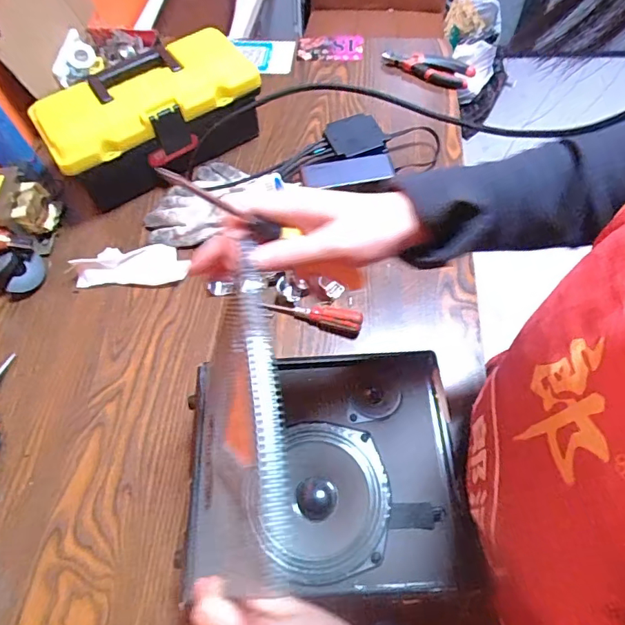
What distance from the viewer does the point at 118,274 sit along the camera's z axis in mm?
618

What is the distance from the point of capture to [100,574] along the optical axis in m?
0.453

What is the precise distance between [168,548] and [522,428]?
14.30 inches

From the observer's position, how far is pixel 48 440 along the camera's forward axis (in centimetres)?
51.7

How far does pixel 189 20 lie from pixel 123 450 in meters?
1.041

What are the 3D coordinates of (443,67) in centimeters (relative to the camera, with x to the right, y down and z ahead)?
(21.9, -41.0, 78.6)

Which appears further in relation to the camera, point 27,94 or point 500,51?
point 500,51

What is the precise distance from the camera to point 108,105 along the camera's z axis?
0.604 metres

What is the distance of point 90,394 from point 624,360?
1.737ft

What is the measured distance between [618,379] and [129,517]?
18.24 inches

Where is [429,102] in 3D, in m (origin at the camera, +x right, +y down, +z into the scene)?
(0.196, -0.353, 0.789)

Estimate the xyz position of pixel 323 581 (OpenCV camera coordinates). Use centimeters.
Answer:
(0.9, 21.3, 37.1)

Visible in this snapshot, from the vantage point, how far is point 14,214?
597mm

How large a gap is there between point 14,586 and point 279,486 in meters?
0.281

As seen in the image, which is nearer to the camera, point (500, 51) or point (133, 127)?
point (133, 127)

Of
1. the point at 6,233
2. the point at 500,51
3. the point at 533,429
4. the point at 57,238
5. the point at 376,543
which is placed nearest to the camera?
the point at 533,429

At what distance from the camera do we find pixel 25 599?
44.5 cm

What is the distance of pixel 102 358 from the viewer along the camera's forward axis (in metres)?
0.568

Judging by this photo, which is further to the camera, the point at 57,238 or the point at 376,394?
the point at 57,238

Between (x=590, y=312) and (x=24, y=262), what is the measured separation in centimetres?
63.4

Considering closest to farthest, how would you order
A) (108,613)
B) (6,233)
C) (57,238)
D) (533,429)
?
(533,429)
(108,613)
(6,233)
(57,238)

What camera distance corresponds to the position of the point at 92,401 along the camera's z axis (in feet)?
1.773

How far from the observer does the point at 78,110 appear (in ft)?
1.967
